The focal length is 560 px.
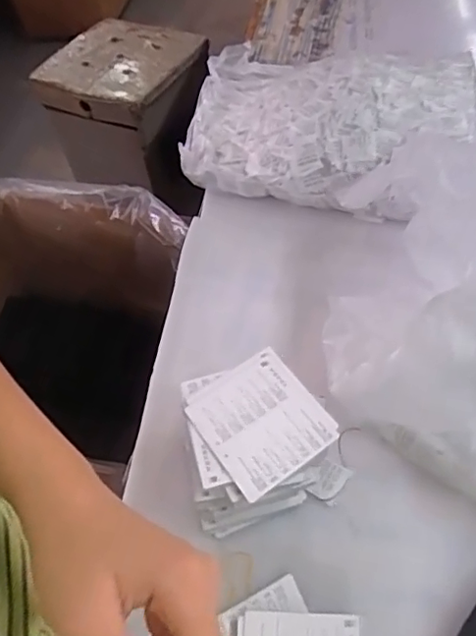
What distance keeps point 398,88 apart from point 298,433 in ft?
1.712

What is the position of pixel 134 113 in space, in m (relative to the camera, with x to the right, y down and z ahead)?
(-0.294, -0.584, 1.565)

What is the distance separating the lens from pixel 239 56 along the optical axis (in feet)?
3.000

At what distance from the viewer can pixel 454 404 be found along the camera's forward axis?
0.484 meters

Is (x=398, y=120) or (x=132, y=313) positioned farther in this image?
(x=132, y=313)

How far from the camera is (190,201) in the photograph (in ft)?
5.679

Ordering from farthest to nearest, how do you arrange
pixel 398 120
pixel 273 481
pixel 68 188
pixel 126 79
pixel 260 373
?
pixel 126 79 → pixel 68 188 → pixel 398 120 → pixel 260 373 → pixel 273 481

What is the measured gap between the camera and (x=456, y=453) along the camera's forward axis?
0.498 m

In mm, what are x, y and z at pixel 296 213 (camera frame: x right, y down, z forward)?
(82, -146, 766)

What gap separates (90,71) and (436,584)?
5.403ft

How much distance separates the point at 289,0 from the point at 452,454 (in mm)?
1102

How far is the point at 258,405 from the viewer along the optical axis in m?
0.480

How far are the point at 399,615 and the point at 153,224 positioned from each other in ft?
2.503

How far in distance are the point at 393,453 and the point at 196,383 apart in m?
0.207

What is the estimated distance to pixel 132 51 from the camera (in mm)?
1700

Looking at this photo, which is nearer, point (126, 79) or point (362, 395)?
point (362, 395)

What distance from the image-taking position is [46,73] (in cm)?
163.7

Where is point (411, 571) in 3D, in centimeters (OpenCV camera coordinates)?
(14.8, 21.5, 48.5)

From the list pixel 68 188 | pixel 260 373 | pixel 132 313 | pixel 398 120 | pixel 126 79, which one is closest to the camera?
pixel 260 373

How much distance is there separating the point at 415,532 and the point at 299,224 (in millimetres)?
417

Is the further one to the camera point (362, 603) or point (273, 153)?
point (273, 153)

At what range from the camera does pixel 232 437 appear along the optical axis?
46.4 centimetres

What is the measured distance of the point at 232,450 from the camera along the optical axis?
18.10 inches
